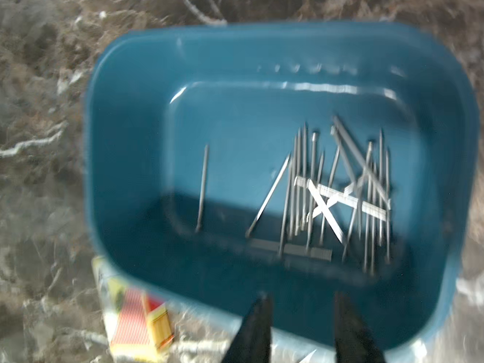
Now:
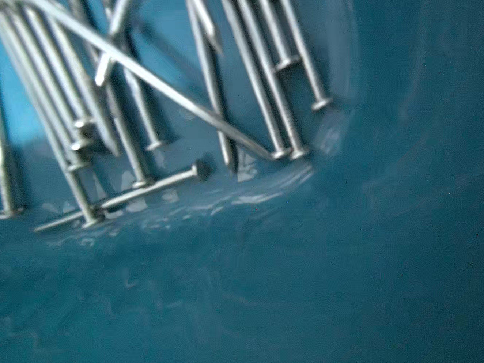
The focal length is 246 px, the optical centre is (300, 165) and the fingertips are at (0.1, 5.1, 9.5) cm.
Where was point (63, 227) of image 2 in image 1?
[265, 250]
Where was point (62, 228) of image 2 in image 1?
[265, 251]
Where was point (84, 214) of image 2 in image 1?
[279, 252]
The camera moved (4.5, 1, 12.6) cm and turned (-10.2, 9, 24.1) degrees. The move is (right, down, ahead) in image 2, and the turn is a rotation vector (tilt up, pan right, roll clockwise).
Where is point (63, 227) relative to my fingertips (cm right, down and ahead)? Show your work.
Match in image 1: (265, 250)
Lens distortion: small
With the camera's turn undone = (265, 250) rotated by (10.2, -9, -24.1) degrees = (257, 220)
Disparity in x = 257 - 63 = 194 px
Pixels from centre = 257 - 300 = -43 px
Depth = (focal length * move right - pixels from centre * move ahead) / disparity = (246 * 4.5 - (-43) * 12.6) / 194 = (1107 - (-541.8)) / 194 = 1648.8 / 194 = 8.5 cm
Right of the camera = (x - centre x) * depth / focal length = (63 - 300) * 8.5 / 246 = -8.2 cm
Down from the camera = (y - centre y) * depth / focal length = (227 - 165) * 8.5 / 246 = 2.1 cm
Offset = (right, down, depth) - fingertips = (-8.2, 2.1, 8.5) - (0.1, 5.1, 9.5) = (-8.3, -3.0, -1.0) cm
Between the fingers? no
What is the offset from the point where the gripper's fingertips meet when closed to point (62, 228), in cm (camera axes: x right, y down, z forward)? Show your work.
Match in image 1: (265, 251)
Lens distortion: small
With the camera's turn undone = (265, 251) rotated by (10.2, -9, -24.1) degrees = (257, 221)
Disparity in x = 257 - 62 = 195 px
Pixels from centre = 257 - 300 = -43 px
Depth = (focal length * move right - pixels from centre * move ahead) / disparity = (246 * 4.5 - (-43) * 12.6) / 195 = (1107 - (-541.8)) / 195 = 1648.8 / 195 = 8.5 cm
Right of the camera ≈ -8.2 cm
Down from the camera ≈ 2.0 cm
Offset = (right, down, depth) - fingertips = (-8.2, 2.0, 8.5) - (0.1, 5.1, 9.5) = (-8.3, -3.1, -1.0) cm
Between the fingers? no
